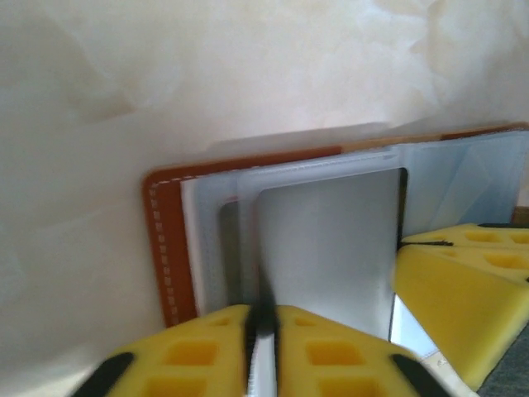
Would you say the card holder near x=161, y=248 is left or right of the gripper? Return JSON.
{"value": "left"}
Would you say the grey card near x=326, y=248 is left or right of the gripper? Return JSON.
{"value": "right"}
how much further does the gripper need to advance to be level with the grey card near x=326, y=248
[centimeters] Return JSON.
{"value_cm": 1.5}
